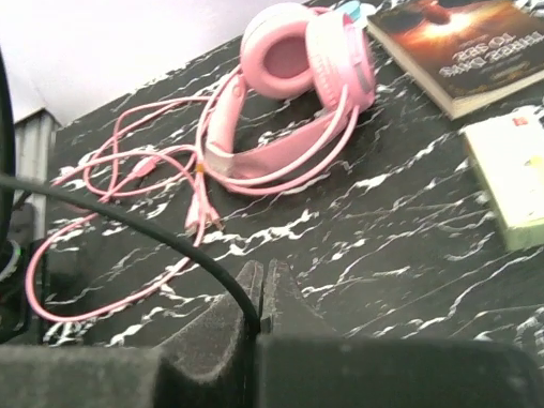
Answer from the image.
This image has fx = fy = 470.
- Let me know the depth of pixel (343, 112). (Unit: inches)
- It's roughly 17.1 in from the lens.
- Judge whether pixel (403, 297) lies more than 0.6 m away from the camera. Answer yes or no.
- no
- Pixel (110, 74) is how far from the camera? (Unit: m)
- Roughly 0.752 m from the viewpoint.
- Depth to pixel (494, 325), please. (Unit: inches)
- 12.2 in, roughly.
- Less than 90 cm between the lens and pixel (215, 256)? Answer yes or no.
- yes
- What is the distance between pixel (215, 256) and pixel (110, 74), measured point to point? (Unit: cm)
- approx 45.3 cm
